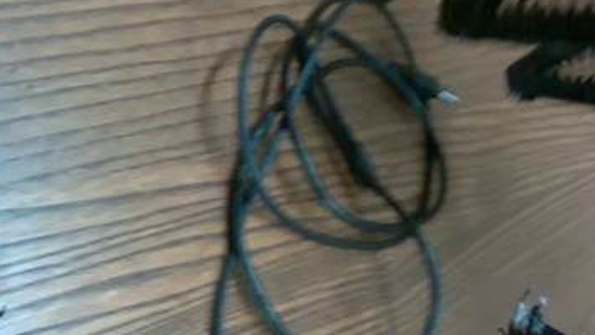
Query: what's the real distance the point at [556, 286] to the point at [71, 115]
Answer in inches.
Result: 13.7 inches
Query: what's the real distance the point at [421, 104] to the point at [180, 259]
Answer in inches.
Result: 7.9 inches
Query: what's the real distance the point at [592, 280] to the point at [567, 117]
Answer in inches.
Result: 5.7 inches
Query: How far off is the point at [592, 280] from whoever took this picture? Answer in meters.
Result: 0.438 meters
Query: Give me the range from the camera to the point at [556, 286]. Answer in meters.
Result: 0.400 meters
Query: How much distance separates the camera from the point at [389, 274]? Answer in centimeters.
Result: 29.3 centimeters
